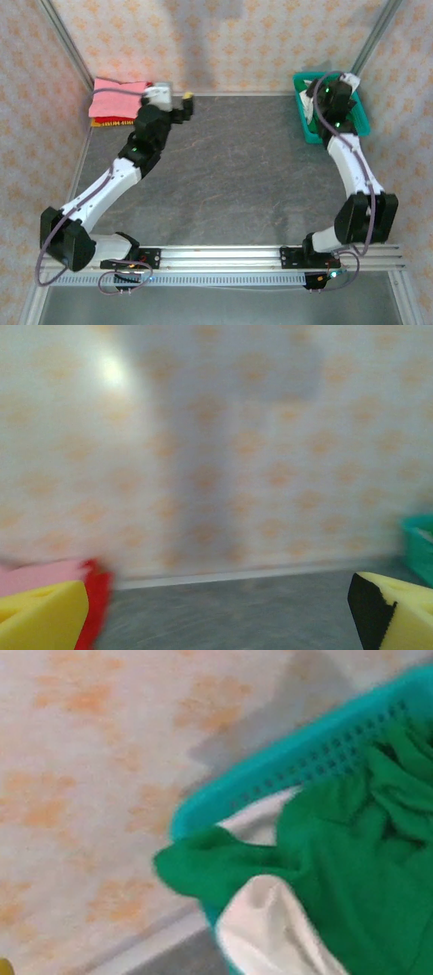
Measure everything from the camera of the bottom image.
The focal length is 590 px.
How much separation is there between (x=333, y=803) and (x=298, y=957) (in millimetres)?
140

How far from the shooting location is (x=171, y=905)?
0.525 meters

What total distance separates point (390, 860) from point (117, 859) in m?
0.214

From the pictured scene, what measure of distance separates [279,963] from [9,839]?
0.228 m

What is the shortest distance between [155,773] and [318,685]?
140 mm

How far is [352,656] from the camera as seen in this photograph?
43.3cm

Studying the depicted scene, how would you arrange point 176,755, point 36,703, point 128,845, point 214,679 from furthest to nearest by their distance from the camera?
1. point 128,845
2. point 176,755
3. point 214,679
4. point 36,703

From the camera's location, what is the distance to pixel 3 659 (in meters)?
0.363

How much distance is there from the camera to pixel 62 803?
1.431 feet

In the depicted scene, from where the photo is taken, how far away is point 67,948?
0.521 m

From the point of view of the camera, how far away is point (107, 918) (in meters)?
0.516

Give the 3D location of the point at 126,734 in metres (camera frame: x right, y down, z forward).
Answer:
(-0.061, -0.055, 0.418)

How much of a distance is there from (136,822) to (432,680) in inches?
10.12

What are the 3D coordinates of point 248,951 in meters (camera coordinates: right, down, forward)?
(0.017, 0.071, 0.310)

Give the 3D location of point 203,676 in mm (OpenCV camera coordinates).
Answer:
(-9, -95, 408)

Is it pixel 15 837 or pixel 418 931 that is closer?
pixel 418 931

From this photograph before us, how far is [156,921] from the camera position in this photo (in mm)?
526

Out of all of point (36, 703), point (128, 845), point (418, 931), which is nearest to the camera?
point (418, 931)

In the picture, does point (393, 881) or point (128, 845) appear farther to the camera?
point (128, 845)

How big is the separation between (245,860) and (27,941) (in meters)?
0.240

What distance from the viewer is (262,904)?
0.300m

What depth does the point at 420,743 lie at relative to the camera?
428 millimetres

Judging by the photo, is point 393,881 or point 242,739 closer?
point 393,881
